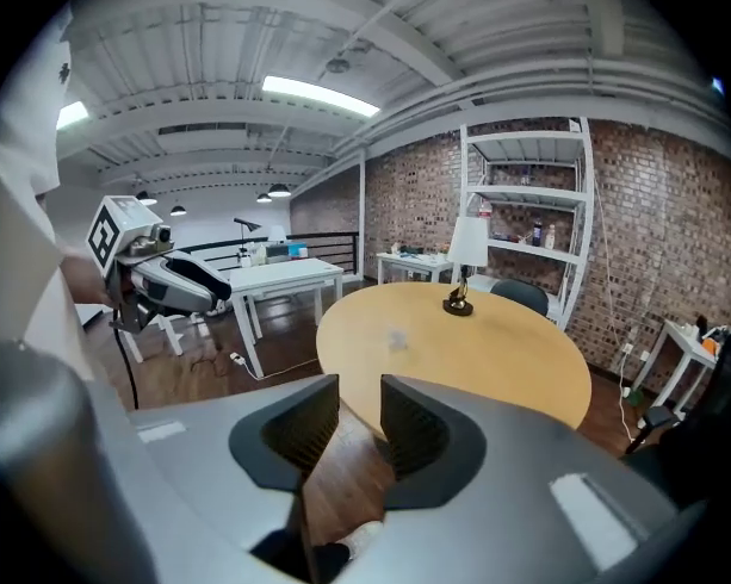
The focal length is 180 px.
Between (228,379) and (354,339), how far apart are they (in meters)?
1.326

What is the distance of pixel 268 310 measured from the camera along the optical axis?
2324mm

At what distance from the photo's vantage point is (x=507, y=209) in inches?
59.78

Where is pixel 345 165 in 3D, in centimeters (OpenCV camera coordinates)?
(-44.8, -282.5, 349.8)

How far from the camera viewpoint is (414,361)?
44.7 cm

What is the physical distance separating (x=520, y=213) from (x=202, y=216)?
742.8cm

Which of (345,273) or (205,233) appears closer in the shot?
(345,273)

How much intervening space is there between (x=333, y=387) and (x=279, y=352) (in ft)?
5.655

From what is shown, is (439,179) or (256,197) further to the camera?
(256,197)

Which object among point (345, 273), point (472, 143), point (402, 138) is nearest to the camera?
point (472, 143)

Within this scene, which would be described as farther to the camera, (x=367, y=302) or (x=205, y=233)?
(x=205, y=233)

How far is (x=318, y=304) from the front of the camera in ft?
6.400

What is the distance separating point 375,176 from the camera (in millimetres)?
2934

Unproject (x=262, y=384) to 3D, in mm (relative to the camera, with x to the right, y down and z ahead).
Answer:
(-764, 693, 1156)

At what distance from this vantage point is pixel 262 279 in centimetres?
112.3

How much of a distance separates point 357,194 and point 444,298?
3322 mm

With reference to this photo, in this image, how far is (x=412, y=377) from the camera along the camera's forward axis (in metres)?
0.396

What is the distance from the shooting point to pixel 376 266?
11.121 ft

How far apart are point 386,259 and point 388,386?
78.57 inches

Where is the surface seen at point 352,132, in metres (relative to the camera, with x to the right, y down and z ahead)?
(-0.218, -2.694, 2.448)

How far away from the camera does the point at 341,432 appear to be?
2.921 ft

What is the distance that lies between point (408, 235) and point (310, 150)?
2.988 metres

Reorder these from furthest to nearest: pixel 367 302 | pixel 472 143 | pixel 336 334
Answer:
pixel 472 143, pixel 367 302, pixel 336 334
